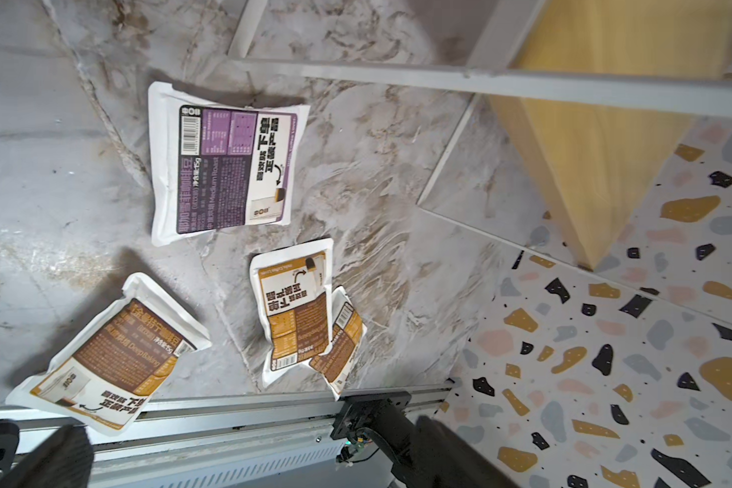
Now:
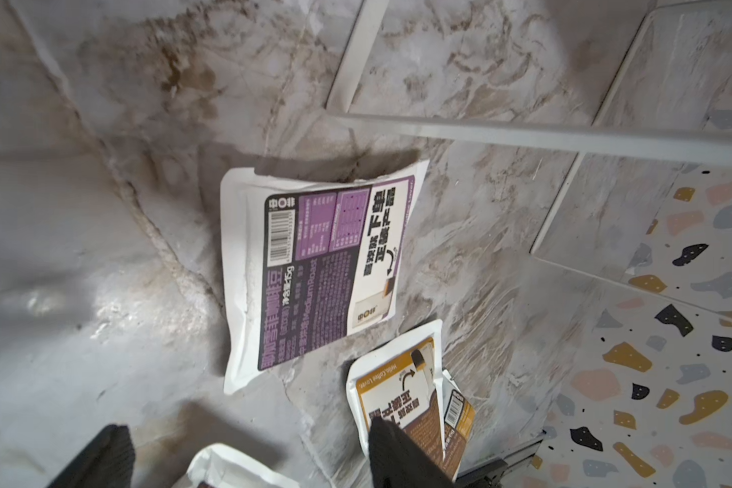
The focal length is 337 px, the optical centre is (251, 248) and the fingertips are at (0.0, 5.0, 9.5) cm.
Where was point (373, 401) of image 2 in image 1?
[270, 285]
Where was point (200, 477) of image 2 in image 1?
[132, 294]
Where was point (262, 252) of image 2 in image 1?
[178, 143]
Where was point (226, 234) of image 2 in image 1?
[152, 126]
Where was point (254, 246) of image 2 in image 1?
[172, 138]
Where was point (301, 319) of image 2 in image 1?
[208, 201]
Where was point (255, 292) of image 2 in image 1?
[173, 171]
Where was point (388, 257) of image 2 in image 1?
[276, 170]
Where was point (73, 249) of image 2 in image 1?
[53, 118]
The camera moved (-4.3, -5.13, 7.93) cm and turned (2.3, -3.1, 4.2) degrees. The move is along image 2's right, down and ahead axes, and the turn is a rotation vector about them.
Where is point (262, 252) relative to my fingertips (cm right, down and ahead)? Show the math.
Same point in image 1: (178, 143)
Lens distortion: small, but non-square pixels can throw off triangulation
Estimated depth ~ 13.8 cm
Right of the camera = (x - centre x) * depth / focal length = (262 - 251) * 13.8 / 337 = 0.5 cm
Down from the camera = (y - centre y) * depth / focal length = (252 - 248) * 13.8 / 337 = 0.2 cm
Offset = (right, down, depth) - fingertips = (0.5, 0.2, 13.8) - (0.0, 5.0, 9.5) = (0.5, -4.8, 4.3) cm
Is that point where the fingertips would close? no
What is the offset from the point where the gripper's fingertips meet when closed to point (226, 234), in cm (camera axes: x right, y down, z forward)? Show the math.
Same point in image 1: (152, 126)
Lens distortion: small, but non-square pixels can throw off triangulation
Estimated depth ~ 12.9 cm
Right of the camera = (x - centre x) * depth / focal length = (226 - 251) * 12.9 / 337 = -1.0 cm
Down from the camera = (y - centre y) * depth / focal length = (234 - 248) * 12.9 / 337 = -0.5 cm
Offset = (right, down, depth) - fingertips = (-1.0, -0.5, 12.9) - (0.0, 5.0, 9.5) = (-1.0, -5.5, 3.4) cm
Is that point where the fingertips would close? no
